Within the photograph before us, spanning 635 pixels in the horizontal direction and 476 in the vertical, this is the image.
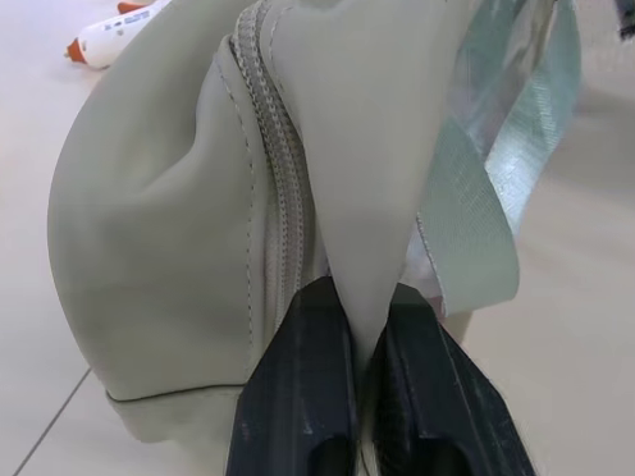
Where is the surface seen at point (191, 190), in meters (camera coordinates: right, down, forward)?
(-0.023, -0.009, 0.093)

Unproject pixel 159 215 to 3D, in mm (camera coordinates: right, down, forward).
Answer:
(-30, -4, 95)

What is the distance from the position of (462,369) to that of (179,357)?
0.073m

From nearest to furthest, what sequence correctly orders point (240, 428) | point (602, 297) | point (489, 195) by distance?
point (240, 428)
point (489, 195)
point (602, 297)

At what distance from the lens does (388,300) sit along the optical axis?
2.94 inches

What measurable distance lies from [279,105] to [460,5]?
0.036m

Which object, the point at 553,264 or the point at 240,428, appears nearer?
the point at 240,428

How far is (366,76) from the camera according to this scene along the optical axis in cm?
8.0

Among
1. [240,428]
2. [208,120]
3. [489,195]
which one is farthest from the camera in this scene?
[489,195]

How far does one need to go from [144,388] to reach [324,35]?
0.302 feet

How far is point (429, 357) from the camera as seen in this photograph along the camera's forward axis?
2.60 inches

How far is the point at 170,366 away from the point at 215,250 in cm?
3.7

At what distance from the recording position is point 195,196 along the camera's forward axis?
94 millimetres

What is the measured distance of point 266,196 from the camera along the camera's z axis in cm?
9.4

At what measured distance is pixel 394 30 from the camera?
0.083 meters

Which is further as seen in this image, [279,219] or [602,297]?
[602,297]

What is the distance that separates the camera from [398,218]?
0.239 feet

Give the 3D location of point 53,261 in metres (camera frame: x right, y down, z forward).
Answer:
(-0.055, 0.005, 0.103)

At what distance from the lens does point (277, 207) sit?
0.313ft

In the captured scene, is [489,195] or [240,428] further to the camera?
[489,195]

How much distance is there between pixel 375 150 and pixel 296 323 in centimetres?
2.8

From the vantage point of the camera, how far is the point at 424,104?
0.079m

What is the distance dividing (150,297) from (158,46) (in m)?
0.052
